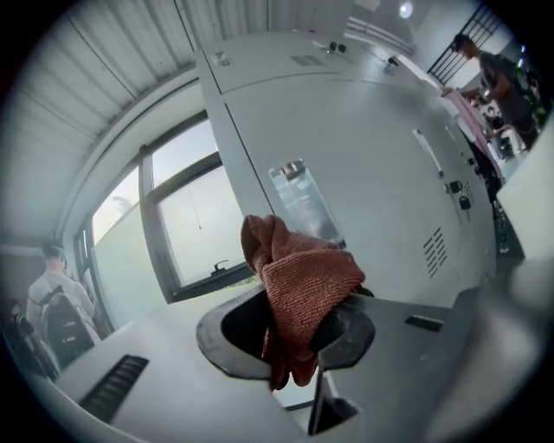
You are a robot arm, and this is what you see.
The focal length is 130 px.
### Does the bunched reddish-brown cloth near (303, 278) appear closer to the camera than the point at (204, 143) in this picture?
Yes

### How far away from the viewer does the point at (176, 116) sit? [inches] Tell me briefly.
In this image, the depth of the point at (176, 116) is roughly 34.5 inches.

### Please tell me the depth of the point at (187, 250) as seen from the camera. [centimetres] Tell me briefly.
The point at (187, 250) has a depth from the camera of 80.2 centimetres.

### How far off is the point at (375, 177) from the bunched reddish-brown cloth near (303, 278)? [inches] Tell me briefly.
Going straight from the bunched reddish-brown cloth near (303, 278) to the point at (375, 177) covers 5.9 inches.

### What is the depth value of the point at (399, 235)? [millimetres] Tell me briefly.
Measured from the camera, the point at (399, 235) is 126 millimetres away.

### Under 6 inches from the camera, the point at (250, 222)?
Yes

